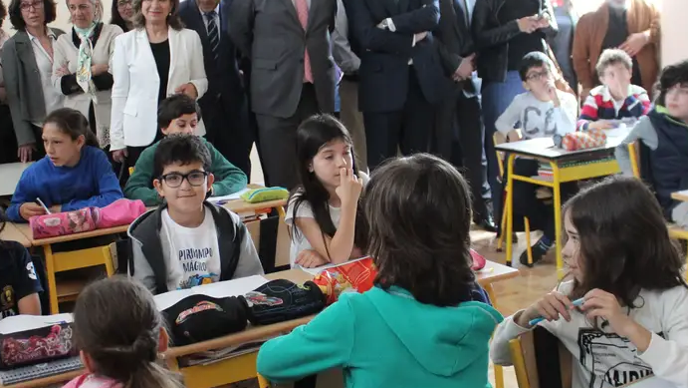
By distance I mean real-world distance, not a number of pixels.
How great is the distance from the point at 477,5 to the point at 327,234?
316 centimetres

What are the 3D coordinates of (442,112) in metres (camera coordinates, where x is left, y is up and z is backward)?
(-0.58, 0.48, -5.81)

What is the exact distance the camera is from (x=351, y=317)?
6.01 ft

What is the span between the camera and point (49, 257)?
3.60m

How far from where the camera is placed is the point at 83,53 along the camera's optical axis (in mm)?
5285

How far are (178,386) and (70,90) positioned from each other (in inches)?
150

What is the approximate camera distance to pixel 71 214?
3.61m

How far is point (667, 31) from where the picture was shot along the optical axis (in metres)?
6.19

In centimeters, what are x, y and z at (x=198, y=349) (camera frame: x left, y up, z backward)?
(36, -38, -239)

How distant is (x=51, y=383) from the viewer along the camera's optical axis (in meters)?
2.21

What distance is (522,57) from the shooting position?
5.89m

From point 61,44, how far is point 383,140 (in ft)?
6.24

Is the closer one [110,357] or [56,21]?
[110,357]

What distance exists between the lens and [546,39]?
6.12 meters

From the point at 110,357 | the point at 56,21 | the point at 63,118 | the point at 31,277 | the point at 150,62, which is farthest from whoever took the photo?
the point at 56,21

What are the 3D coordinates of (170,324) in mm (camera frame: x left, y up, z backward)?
(431, -325, -2398)

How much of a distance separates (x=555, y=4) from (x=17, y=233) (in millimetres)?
4337

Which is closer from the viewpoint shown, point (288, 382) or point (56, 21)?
point (288, 382)

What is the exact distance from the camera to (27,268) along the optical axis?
9.39ft

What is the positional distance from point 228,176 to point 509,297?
147 cm

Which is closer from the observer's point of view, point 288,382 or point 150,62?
point 288,382

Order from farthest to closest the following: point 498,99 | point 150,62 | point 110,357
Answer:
point 498,99 → point 150,62 → point 110,357

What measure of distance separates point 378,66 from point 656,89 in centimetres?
156
